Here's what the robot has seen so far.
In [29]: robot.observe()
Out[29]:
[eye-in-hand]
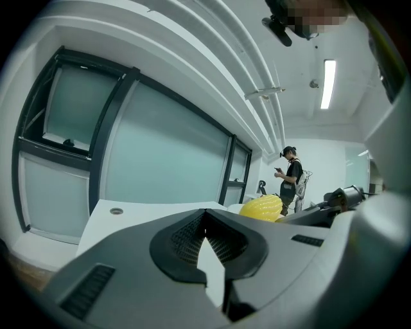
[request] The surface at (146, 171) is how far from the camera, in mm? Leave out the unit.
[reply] 819
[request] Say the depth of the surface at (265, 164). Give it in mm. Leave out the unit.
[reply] 2409
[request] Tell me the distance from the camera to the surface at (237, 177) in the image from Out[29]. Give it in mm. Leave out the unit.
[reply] 1988
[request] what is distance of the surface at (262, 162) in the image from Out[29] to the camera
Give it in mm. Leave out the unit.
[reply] 2220
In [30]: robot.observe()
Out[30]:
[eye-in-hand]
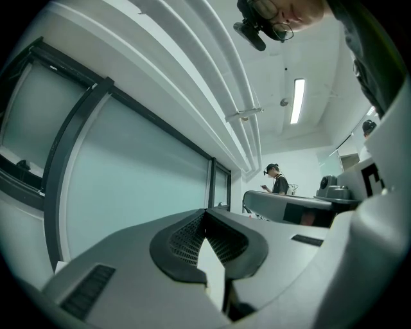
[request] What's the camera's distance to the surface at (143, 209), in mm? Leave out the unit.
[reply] 658
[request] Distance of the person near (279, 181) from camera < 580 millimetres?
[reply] No
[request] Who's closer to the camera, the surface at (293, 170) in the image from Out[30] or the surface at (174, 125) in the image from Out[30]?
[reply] surface at (174, 125) in the image from Out[30]
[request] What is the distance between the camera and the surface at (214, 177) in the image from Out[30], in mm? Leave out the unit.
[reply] 1538
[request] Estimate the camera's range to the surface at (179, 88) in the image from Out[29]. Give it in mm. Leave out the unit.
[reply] 768
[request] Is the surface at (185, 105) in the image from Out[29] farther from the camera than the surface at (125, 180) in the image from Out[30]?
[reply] Yes
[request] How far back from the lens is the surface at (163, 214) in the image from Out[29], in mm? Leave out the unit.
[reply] 451
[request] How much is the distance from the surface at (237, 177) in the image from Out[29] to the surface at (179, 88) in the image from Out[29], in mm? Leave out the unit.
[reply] 1833
